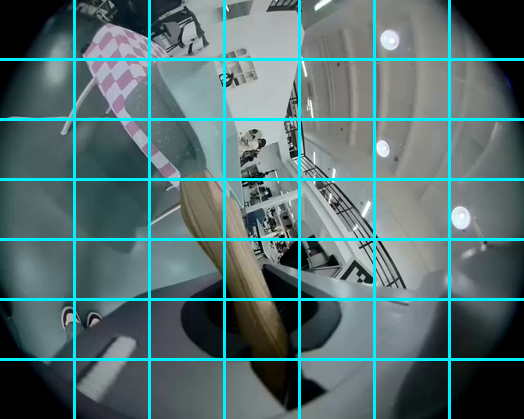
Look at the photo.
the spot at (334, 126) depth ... 6.00 meters
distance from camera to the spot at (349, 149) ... 5.64 meters
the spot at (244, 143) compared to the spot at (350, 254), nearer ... the spot at (350, 254)
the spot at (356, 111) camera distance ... 4.14 meters
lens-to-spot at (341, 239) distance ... 3.11 meters
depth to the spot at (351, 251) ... 2.79 meters
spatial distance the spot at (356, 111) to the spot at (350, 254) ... 6.50 meters
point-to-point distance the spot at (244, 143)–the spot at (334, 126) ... 6.35 meters
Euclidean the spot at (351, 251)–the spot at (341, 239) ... 0.44 meters
